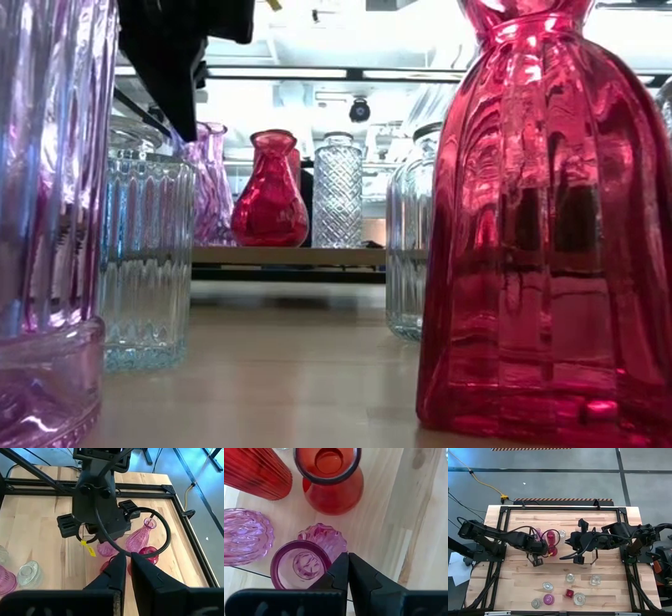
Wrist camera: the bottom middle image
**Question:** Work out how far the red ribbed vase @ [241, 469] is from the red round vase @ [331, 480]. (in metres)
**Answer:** 0.069

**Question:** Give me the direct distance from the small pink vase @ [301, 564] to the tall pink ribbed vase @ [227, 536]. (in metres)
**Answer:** 0.076

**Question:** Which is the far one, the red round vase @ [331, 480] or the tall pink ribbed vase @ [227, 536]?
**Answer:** tall pink ribbed vase

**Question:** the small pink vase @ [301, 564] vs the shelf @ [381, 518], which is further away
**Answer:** shelf

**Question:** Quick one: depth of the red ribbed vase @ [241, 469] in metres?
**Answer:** 0.110

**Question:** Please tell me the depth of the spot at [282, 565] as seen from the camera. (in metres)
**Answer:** 0.121

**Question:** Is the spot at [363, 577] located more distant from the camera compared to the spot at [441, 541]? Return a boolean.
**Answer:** false

